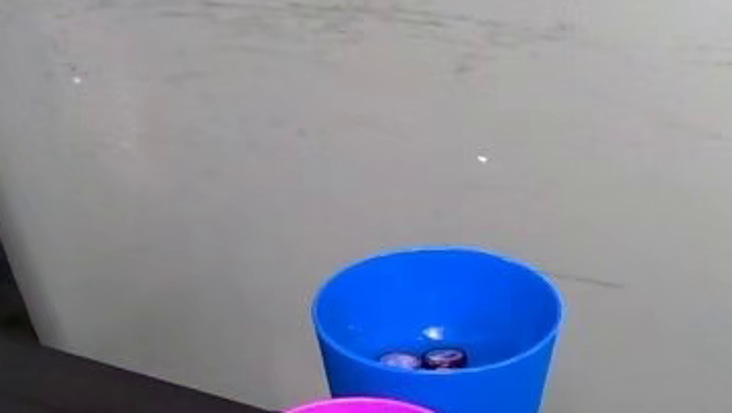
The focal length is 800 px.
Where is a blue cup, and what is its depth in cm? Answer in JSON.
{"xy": [417, 300], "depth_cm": 24.0}
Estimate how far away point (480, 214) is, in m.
0.639
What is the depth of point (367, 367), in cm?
19.3
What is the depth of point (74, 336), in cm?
102.1
